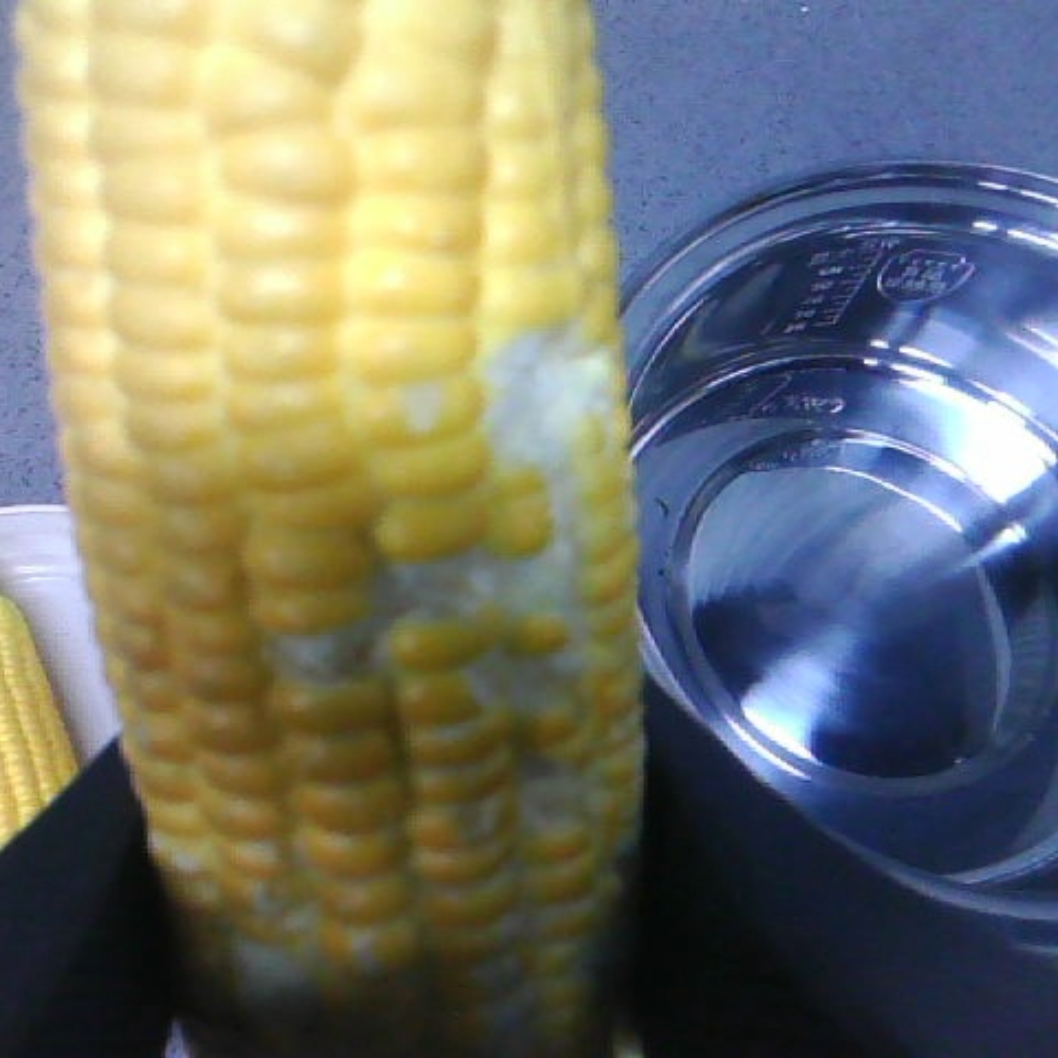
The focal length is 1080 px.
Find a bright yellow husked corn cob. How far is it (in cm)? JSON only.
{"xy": [327, 247], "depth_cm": 7.3}
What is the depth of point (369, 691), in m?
0.082
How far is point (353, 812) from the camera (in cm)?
8.5
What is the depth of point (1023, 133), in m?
0.525
